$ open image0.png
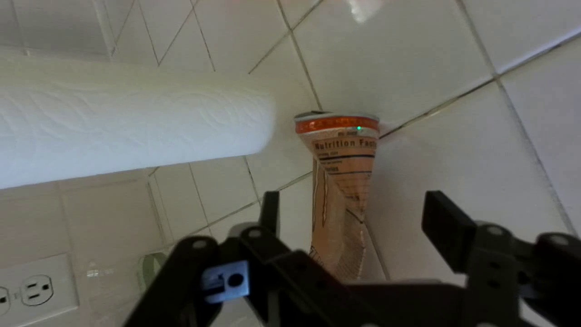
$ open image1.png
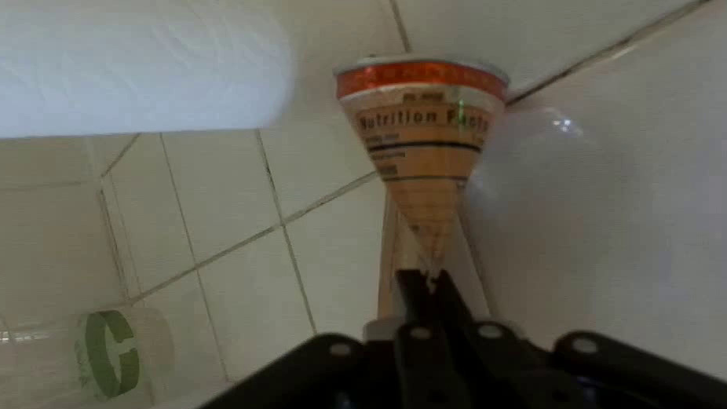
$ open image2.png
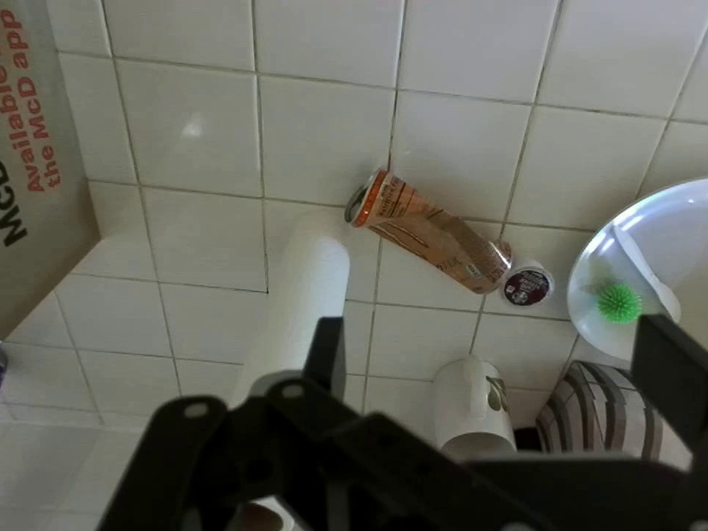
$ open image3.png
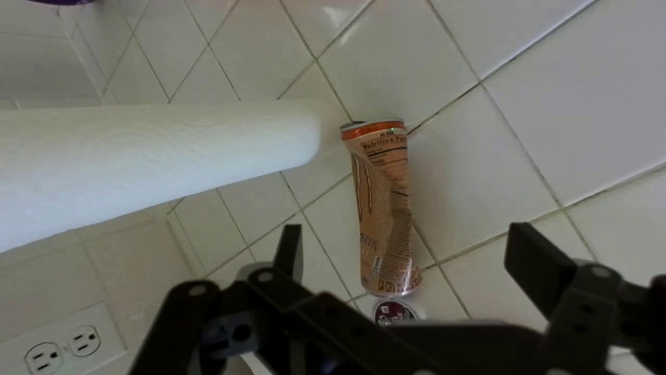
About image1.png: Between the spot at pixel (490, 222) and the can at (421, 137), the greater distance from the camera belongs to the spot at pixel (490, 222).
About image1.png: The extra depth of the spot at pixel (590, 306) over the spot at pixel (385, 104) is three centimetres.
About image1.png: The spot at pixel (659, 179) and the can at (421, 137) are seven centimetres apart.
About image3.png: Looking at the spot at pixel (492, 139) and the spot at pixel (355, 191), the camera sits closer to the spot at pixel (492, 139).
